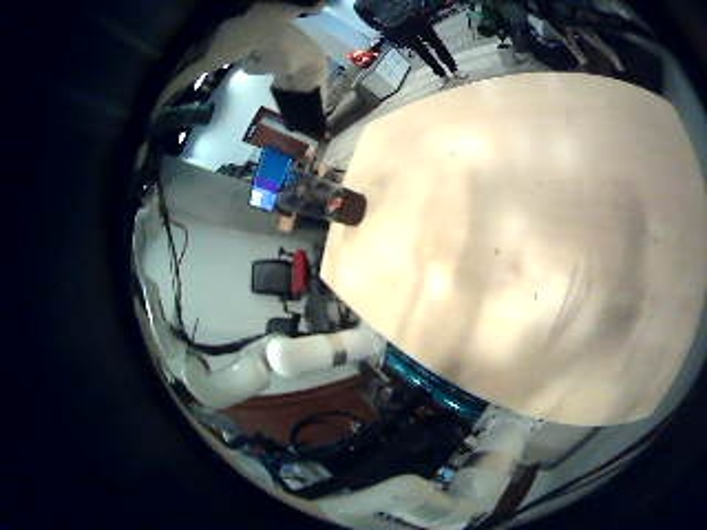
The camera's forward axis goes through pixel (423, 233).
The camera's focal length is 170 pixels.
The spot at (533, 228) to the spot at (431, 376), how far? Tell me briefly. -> approx 42.4 cm
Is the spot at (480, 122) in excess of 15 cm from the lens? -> yep
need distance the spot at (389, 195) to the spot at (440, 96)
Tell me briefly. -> Somewhere around 36.8 cm.
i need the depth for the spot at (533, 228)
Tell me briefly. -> Looks like 24.3 cm.
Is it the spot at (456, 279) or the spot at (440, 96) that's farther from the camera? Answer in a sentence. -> The spot at (440, 96) lies farther out.
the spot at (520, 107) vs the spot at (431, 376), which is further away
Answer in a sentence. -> The spot at (431, 376) is the more distant one.
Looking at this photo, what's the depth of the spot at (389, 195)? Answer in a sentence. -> Its depth is about 47.2 cm.
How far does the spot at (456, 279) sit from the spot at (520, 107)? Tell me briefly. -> About 40.6 cm apart.
